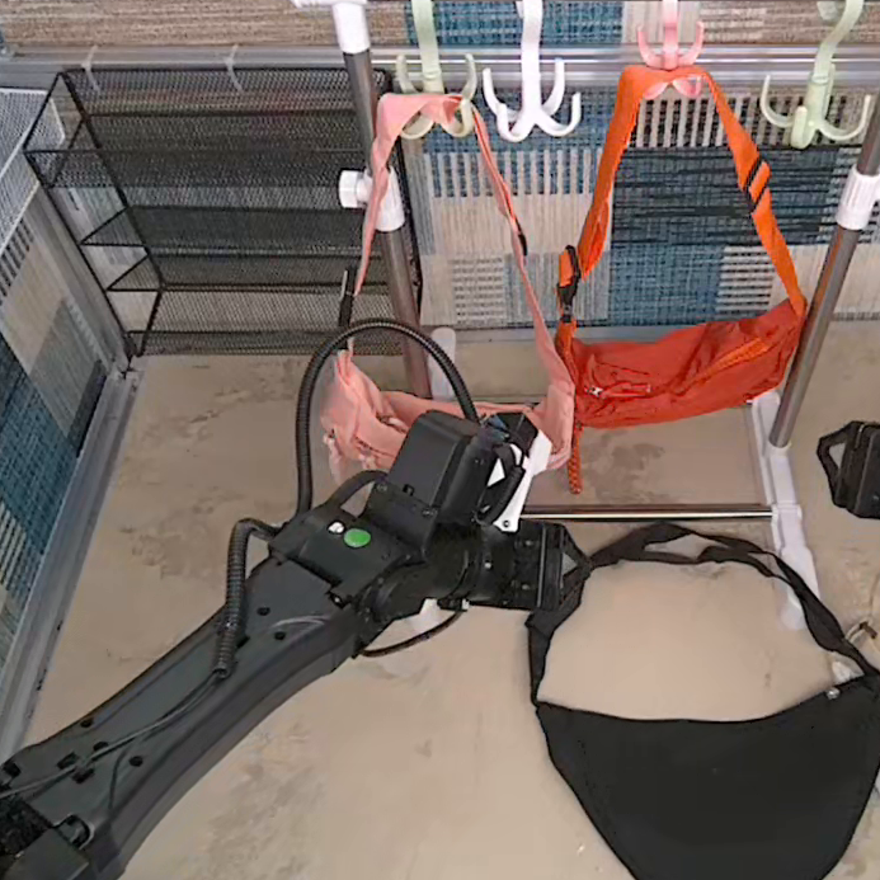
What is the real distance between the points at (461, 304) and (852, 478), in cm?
65.6
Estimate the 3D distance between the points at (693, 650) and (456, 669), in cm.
23.3
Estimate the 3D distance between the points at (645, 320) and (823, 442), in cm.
52.1
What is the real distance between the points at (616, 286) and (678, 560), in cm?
38.9
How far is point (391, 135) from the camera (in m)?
0.70
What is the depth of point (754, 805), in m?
0.83
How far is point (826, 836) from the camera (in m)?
0.82
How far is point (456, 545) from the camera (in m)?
0.66
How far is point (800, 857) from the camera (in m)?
0.81
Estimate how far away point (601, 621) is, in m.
0.97
